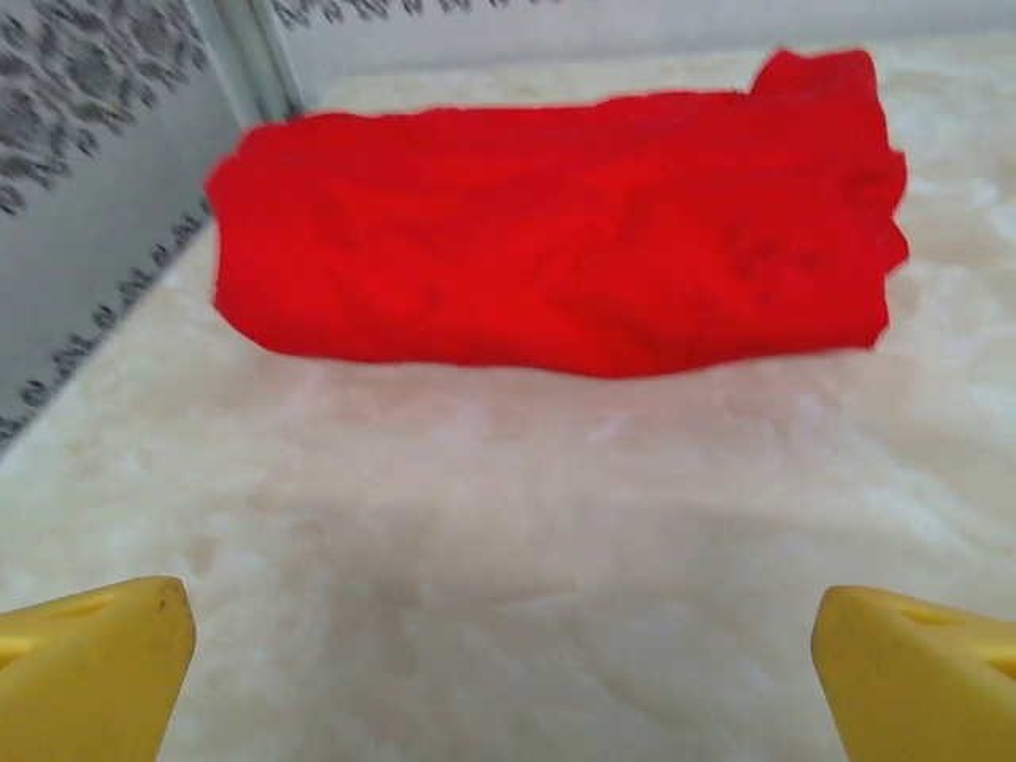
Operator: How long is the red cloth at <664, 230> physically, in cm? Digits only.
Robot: 23.2
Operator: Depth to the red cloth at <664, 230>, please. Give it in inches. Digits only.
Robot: 7.7
